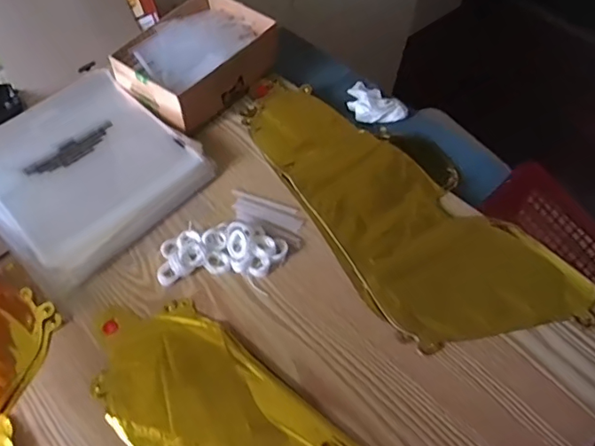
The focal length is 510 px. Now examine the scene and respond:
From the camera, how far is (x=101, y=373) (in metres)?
0.47

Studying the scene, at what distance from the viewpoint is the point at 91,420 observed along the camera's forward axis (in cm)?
44.8

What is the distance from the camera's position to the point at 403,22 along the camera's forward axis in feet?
5.27

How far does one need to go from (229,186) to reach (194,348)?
0.661 ft

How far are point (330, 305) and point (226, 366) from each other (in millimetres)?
123

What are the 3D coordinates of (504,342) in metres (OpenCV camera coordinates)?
(0.199, 0.116, 0.523)

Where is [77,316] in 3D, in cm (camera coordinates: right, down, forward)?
(-22.2, 9.5, 49.8)

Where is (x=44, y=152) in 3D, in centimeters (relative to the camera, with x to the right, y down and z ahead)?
(-30.0, -8.4, 57.9)

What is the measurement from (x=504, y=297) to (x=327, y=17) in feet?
4.51

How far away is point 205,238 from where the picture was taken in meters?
0.55

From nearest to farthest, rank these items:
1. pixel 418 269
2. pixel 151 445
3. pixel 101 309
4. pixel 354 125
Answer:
pixel 151 445 < pixel 101 309 < pixel 418 269 < pixel 354 125

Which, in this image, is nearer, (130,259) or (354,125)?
(130,259)

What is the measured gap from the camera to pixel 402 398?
1.586 feet

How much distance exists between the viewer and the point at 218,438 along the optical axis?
446mm

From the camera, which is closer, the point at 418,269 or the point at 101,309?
the point at 101,309

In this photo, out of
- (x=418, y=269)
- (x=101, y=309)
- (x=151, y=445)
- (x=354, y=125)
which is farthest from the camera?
(x=354, y=125)

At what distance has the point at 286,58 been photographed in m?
0.74

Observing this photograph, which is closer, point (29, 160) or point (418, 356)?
point (418, 356)

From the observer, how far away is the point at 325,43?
173.2cm

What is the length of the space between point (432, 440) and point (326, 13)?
1502 millimetres

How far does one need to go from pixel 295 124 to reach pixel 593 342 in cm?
39.5

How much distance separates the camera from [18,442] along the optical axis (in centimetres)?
43.2

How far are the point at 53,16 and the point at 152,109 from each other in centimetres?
19.0
